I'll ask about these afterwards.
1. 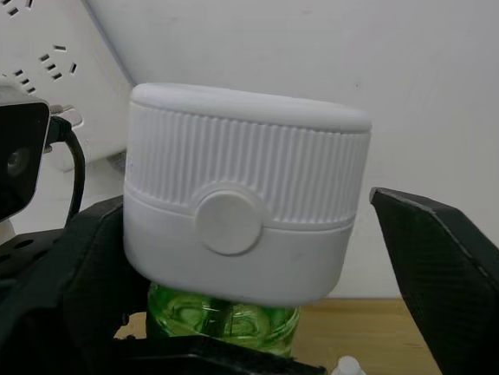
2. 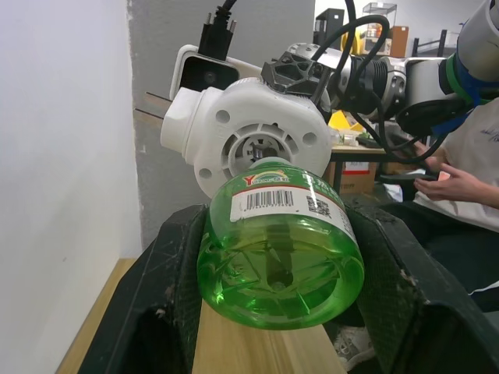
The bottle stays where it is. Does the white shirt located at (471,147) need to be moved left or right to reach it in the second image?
left
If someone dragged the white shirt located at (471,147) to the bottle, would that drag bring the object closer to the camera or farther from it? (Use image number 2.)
closer
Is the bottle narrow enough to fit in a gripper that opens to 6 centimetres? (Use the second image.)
Yes
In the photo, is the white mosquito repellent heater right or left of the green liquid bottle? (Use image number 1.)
right
